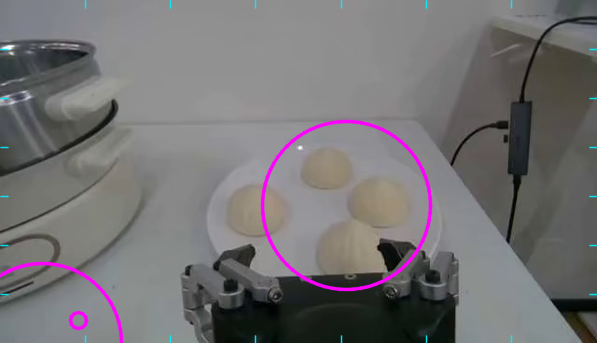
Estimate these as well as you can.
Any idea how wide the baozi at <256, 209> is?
8.1 centimeters
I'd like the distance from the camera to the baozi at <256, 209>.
43.4 centimeters
